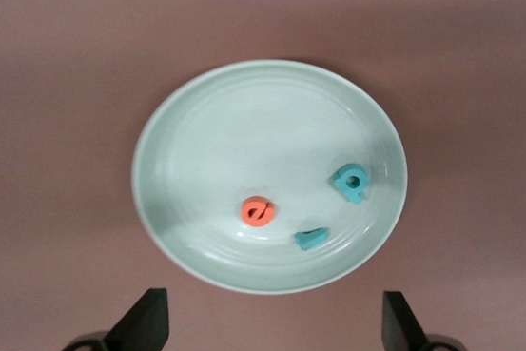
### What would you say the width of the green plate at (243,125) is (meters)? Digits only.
0.197

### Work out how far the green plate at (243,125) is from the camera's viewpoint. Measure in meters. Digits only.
0.266

